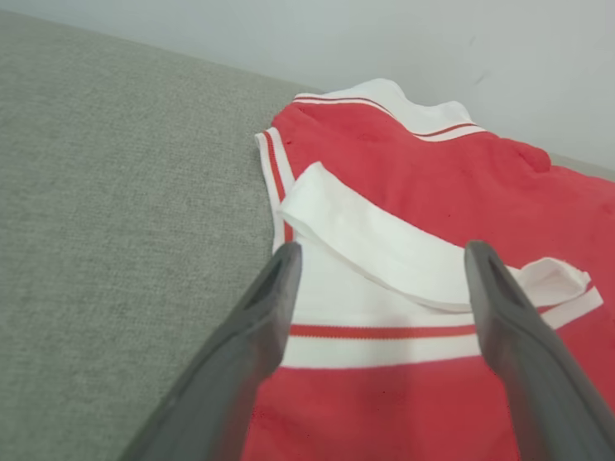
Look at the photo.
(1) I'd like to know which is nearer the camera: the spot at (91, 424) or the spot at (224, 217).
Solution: spot at (91, 424)
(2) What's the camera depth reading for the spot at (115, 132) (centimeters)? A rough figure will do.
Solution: 23
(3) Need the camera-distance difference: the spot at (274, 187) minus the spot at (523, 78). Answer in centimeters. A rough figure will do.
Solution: -25
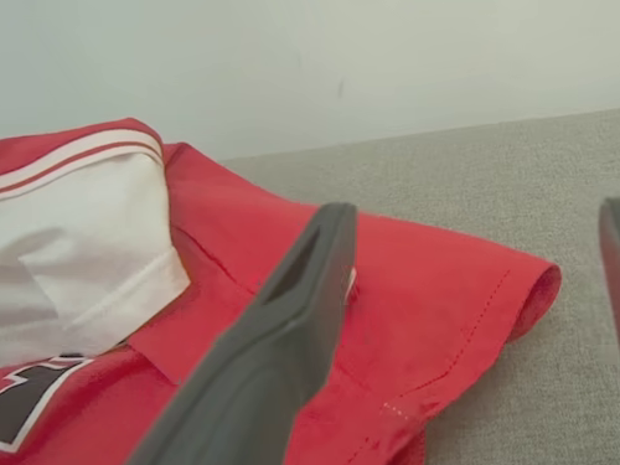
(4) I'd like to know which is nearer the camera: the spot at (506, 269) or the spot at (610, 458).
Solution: spot at (610, 458)
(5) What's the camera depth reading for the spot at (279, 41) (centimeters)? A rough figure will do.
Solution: 63
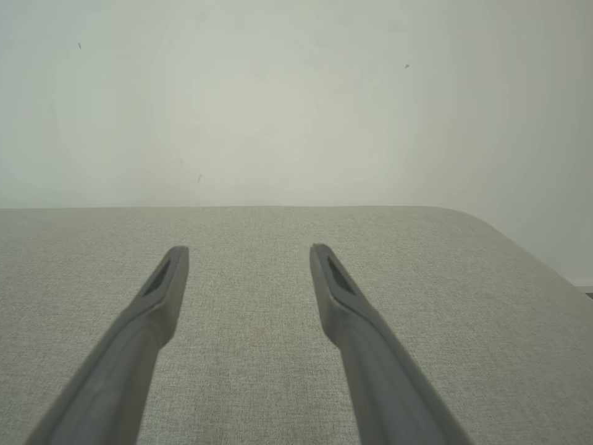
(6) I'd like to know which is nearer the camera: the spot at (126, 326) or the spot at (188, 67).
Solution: spot at (126, 326)
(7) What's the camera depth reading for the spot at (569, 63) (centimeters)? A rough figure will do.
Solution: 60
